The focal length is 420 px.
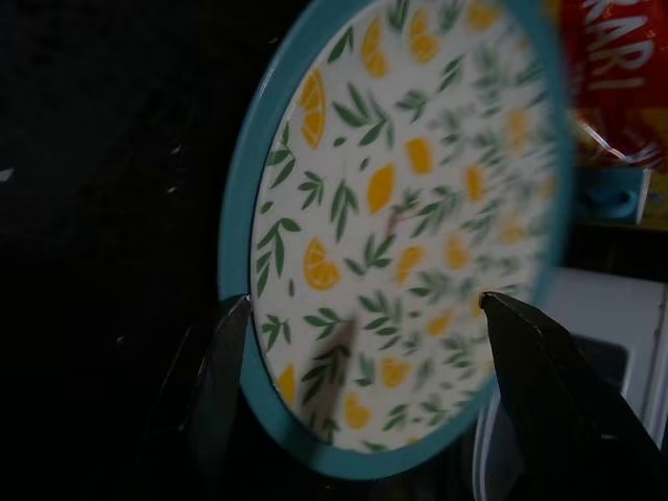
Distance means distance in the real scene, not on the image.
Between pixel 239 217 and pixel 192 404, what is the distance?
0.187ft

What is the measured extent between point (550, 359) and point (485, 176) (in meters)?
0.135

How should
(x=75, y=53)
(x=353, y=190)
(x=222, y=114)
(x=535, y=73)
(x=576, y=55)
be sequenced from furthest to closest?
(x=576, y=55) → (x=535, y=73) → (x=353, y=190) → (x=222, y=114) → (x=75, y=53)

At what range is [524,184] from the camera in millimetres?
215

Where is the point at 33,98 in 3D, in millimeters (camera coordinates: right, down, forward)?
(-58, -28, 81)

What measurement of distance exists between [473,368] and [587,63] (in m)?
0.197

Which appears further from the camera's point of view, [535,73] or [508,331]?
[535,73]

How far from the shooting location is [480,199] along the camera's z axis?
0.649 ft

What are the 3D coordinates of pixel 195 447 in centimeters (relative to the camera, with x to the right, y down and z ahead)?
(-2.2, 3.2, 6.6)

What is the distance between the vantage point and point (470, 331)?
214 mm

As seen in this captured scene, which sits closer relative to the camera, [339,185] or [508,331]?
[508,331]

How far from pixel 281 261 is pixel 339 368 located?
0.054m

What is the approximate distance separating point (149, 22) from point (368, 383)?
0.144 metres

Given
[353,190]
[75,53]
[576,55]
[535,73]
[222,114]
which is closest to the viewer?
[75,53]

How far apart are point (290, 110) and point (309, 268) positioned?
0.050 meters

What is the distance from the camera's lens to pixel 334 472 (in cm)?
16.4

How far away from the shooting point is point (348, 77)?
13.1 cm

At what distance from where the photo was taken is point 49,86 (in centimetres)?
8.4

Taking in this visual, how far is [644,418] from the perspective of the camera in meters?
0.262

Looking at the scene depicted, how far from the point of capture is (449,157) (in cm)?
17.7

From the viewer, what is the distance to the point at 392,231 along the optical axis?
16.4 cm

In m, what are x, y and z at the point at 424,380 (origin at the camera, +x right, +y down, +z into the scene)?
(0.043, 0.064, 0.199)

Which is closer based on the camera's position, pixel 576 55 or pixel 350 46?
pixel 350 46
